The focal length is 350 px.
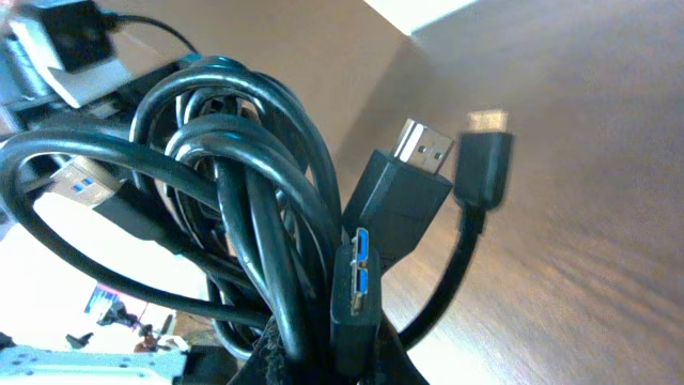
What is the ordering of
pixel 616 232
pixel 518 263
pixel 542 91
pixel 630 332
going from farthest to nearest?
pixel 542 91
pixel 518 263
pixel 616 232
pixel 630 332

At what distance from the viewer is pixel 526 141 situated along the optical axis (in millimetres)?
378

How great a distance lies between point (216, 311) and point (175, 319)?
2.669 meters

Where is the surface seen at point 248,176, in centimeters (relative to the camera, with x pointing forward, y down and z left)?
(8.1, -0.3, 2.1)

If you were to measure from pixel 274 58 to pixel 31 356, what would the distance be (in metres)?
0.773

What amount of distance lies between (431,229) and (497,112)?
0.175m

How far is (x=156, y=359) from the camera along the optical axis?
16.82 inches

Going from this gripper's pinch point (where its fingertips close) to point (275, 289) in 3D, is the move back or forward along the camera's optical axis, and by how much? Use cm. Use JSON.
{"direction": "back", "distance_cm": 2.3}

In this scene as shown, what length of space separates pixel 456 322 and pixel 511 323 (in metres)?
0.059

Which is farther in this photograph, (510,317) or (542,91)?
(542,91)

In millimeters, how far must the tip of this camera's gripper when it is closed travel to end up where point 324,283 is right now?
17

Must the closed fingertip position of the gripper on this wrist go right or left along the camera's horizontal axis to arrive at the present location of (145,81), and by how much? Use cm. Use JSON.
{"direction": "left", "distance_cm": 15.8}

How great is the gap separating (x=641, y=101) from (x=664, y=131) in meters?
0.041

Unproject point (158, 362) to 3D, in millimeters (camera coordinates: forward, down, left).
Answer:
(424, 211, 223)

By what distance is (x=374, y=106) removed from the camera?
90.8 cm

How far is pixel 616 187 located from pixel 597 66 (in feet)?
0.490

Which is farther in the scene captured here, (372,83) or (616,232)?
(372,83)

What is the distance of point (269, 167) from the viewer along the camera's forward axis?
7.8 centimetres

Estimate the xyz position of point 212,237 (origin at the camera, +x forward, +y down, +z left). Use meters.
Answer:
(0.116, 0.016, 0.043)

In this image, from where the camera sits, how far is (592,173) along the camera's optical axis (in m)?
0.292

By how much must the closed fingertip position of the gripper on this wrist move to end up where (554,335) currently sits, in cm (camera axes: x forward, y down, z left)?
(15.8, 7.2, -15.8)

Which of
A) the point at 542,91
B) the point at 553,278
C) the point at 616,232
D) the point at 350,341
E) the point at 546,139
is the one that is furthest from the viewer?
the point at 542,91

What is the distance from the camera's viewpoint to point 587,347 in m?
0.232

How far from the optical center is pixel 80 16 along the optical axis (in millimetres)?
241

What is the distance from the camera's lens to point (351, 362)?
0.070 metres

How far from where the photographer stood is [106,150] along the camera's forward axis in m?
0.081

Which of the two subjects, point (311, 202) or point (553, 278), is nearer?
point (311, 202)
